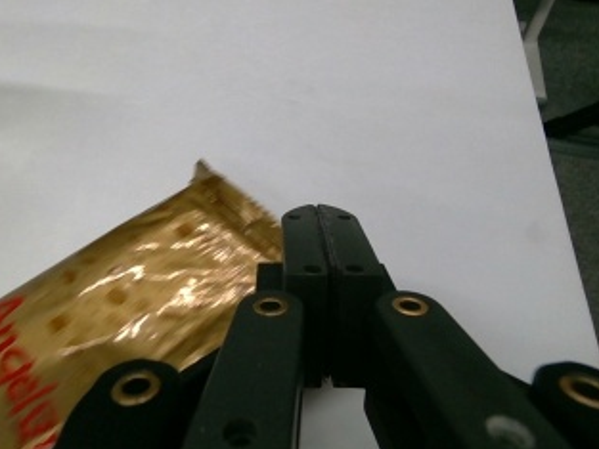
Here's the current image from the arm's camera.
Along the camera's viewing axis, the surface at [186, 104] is 227 millimeters out.
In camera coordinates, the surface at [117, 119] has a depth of 218 millimeters.
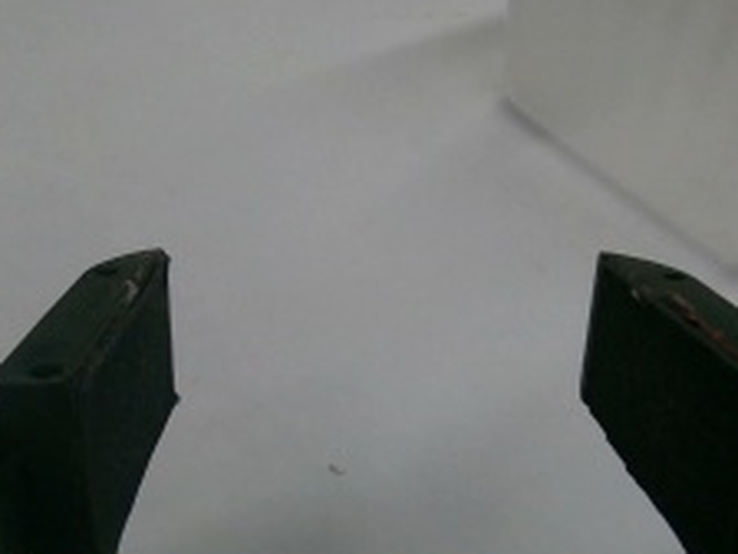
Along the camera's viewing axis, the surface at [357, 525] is 174 millimeters out.
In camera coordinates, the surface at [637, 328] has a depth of 93 millimeters.
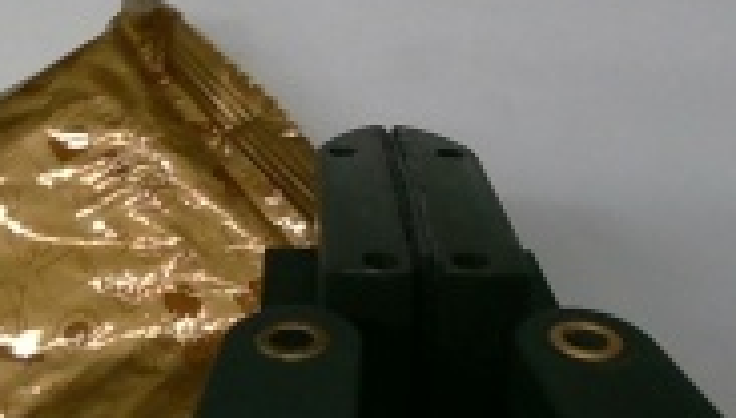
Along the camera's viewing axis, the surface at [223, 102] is 123 millimeters out.
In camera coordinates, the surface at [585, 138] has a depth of 140 millimeters.
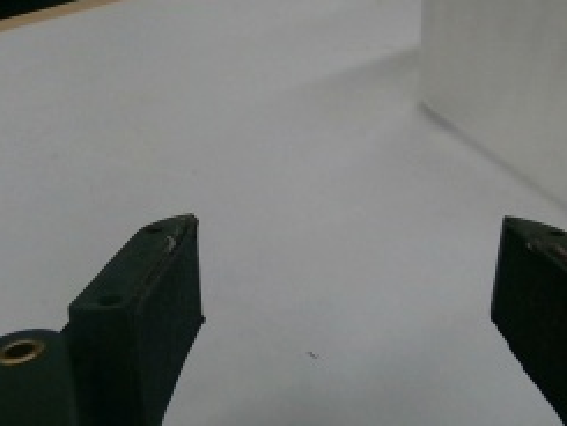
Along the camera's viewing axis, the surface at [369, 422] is 168 millimeters out.
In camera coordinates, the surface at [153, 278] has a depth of 78 millimeters.
